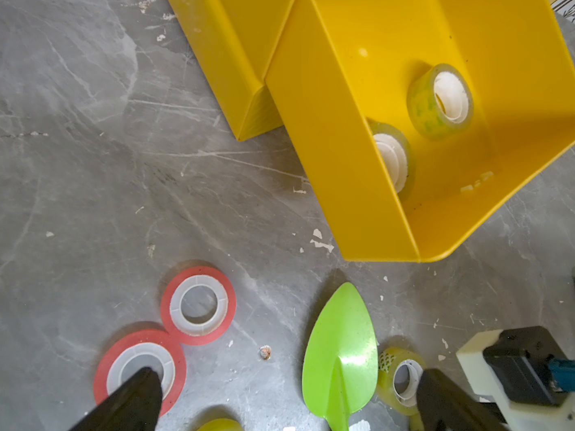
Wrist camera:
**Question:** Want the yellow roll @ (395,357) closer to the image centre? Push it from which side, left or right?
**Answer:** Right.

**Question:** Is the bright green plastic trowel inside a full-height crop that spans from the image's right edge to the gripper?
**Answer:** Yes.

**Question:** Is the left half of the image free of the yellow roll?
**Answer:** Yes.

